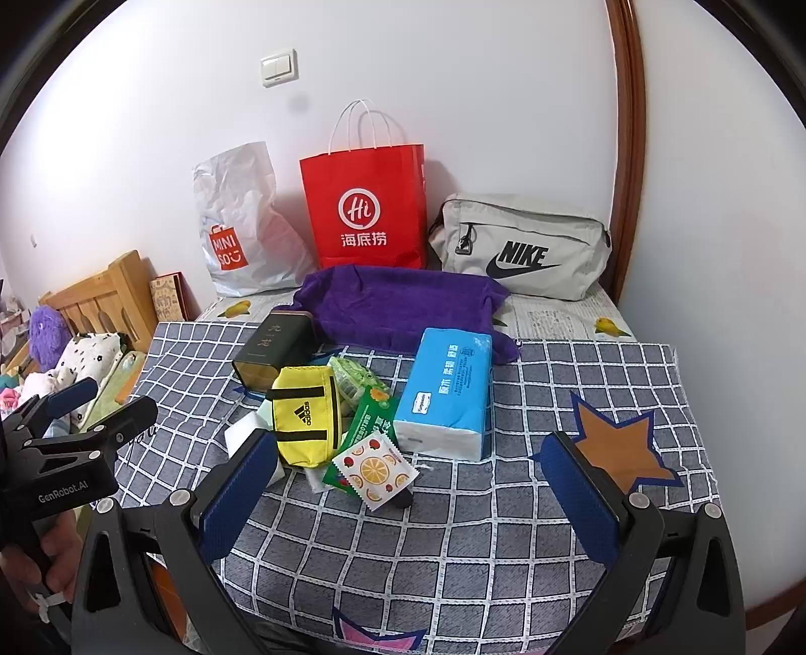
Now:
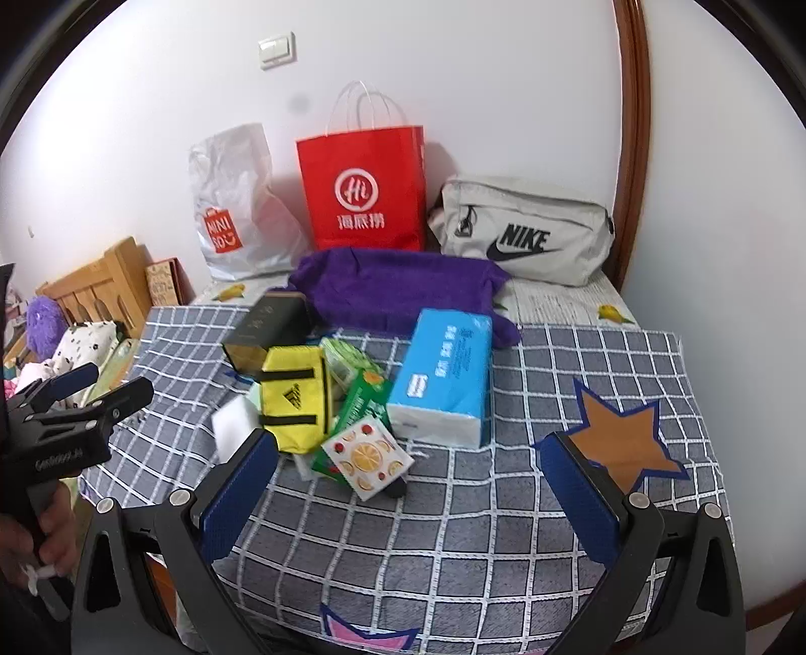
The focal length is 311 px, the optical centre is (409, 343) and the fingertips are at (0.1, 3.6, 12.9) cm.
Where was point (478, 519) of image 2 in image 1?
[480, 526]
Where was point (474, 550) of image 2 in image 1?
[476, 555]
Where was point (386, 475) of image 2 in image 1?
[393, 487]
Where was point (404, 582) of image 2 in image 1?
[411, 586]
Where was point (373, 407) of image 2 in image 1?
[379, 423]
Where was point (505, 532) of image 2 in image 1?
[505, 538]
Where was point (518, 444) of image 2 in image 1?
[517, 456]
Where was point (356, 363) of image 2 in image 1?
[363, 380]
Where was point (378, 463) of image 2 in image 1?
[385, 476]
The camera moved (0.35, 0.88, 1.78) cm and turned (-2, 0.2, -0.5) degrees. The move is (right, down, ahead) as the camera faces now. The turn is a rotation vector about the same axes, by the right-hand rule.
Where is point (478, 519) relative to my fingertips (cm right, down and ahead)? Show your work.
In image 1: (480, 526)
Lens distortion: too large to triangulate
Estimated depth ≈ 22.3 cm
Right of the camera ≈ 5.7 cm
Down from the camera ≈ 14.6 cm
Offset = (right, down, depth) − fingertips = (5.7, 14.6, 22.3) − (0.1, 3.6, 12.9) = (5.6, 11.0, 9.4) cm
If I closed now, would that point be between the fingertips? no
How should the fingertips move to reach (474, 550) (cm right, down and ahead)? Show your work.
In image 1: (476, 555)
Lens distortion: too large to triangulate
Estimated depth ≈ 20.3 cm
Right of the camera ≈ 5.1 cm
Down from the camera ≈ 16.5 cm
Offset = (right, down, depth) − fingertips = (5.1, 16.5, 20.3) − (0.1, 3.6, 12.9) = (5.0, 12.9, 7.4) cm
If I closed now, would that point be between the fingertips? no
